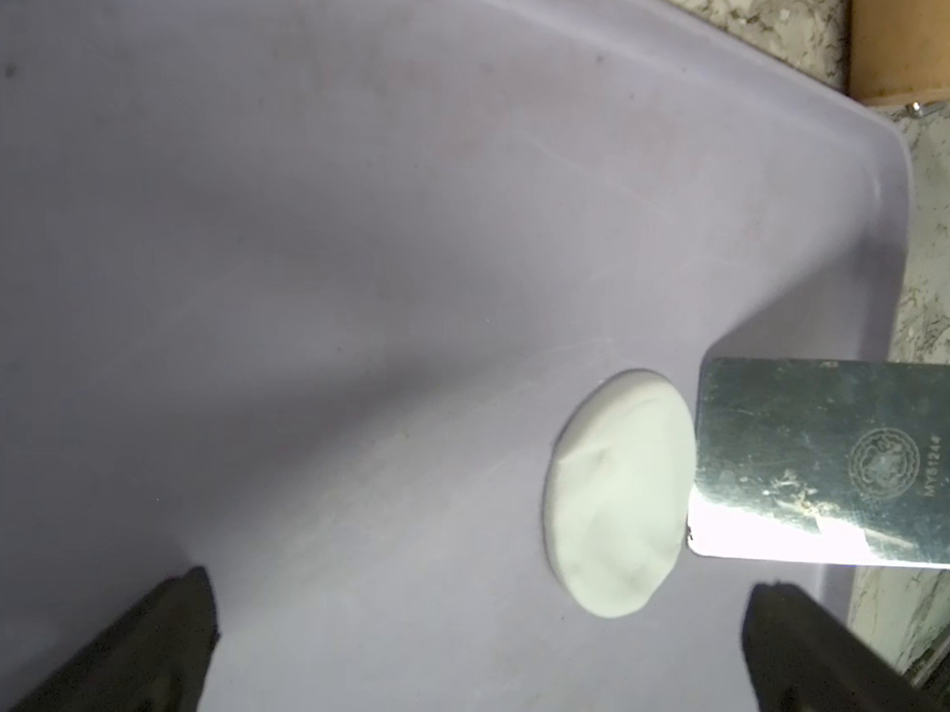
How much farther forward along the gripper's axis is the dough near (625, 453) than the fingertips? In mm, please. No need to be exact. -> 59mm
For alignment with the dough near (625, 453), would you move the gripper left or right? -> right
